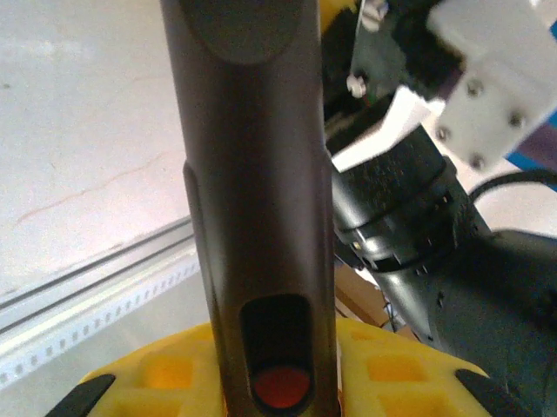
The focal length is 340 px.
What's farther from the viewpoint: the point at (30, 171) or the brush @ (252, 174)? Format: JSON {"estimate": "point at (30, 171)"}
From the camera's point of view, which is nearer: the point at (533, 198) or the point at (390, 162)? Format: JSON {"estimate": "point at (390, 162)"}
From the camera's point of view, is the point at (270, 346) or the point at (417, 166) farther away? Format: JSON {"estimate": "point at (417, 166)"}
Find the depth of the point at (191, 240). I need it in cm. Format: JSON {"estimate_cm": 36.8}
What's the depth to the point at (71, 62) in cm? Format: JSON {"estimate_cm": 15.2}
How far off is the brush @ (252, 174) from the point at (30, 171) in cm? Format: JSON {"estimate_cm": 17.1}
